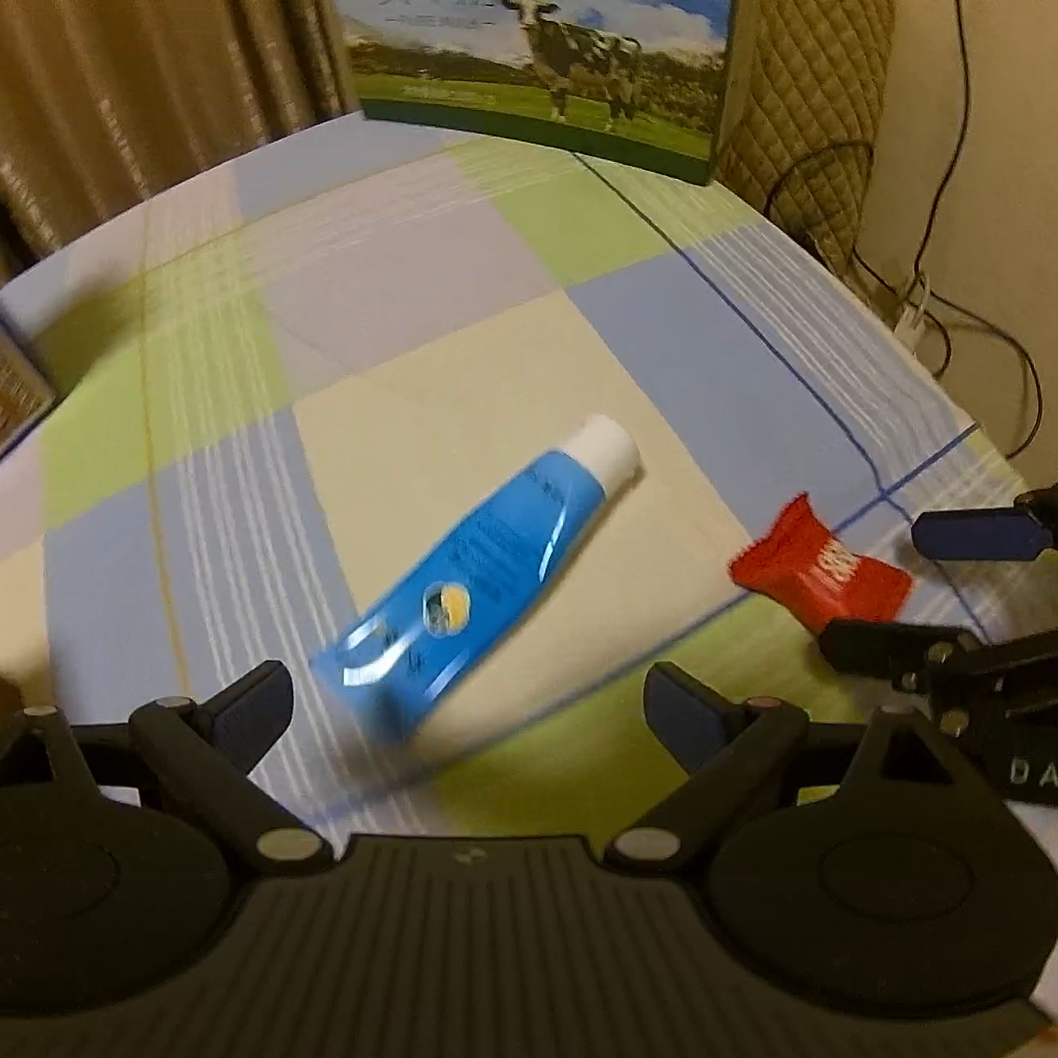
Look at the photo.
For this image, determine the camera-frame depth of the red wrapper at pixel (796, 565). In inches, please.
7.8 inches
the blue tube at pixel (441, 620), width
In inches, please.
1.6 inches
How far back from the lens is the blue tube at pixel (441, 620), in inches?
8.4 inches
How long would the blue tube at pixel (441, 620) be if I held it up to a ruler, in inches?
5.5 inches
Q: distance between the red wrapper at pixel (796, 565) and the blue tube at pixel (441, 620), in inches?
5.1 inches
